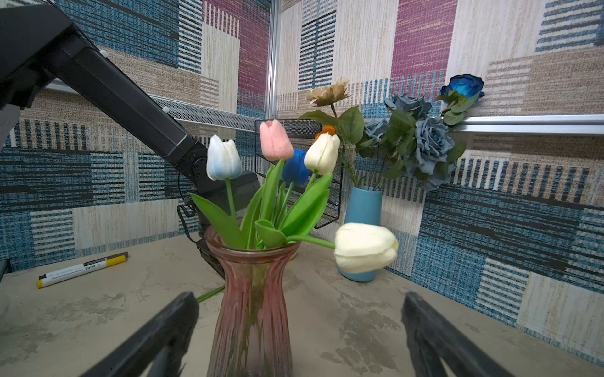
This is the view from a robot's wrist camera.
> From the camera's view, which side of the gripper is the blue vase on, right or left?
right
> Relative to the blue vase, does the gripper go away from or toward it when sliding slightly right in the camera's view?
toward
